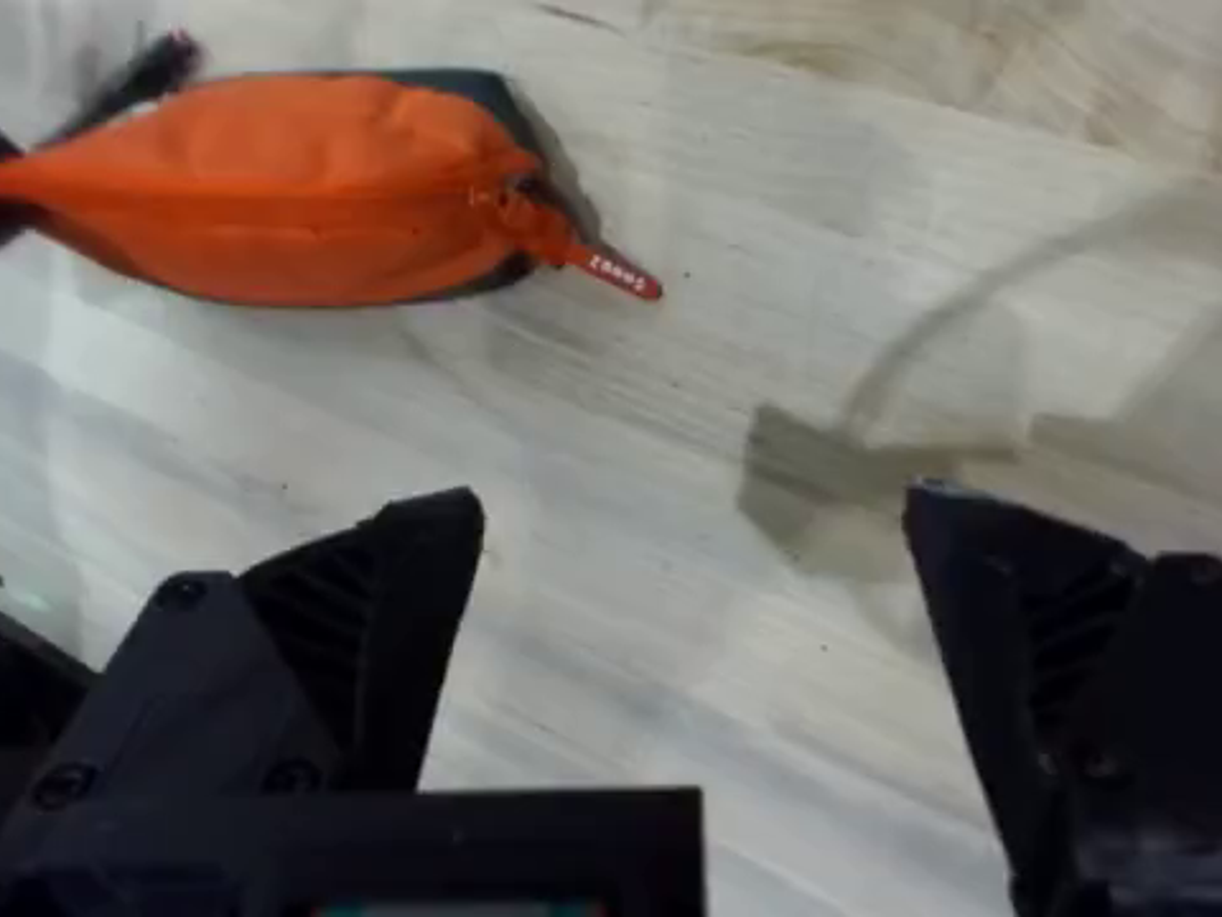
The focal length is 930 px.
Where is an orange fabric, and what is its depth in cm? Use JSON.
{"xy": [288, 189], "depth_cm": 28.3}
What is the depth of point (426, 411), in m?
0.387
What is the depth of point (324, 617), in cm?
14.5
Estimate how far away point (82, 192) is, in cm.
30.5
